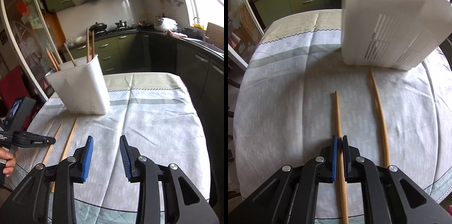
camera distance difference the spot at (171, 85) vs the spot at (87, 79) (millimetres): 114
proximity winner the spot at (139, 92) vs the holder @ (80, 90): holder @ (80, 90)
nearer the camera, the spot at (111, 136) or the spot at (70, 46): spot at (111, 136)
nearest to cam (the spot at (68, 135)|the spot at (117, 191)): spot at (117, 191)
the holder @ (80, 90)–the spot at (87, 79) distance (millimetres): 41
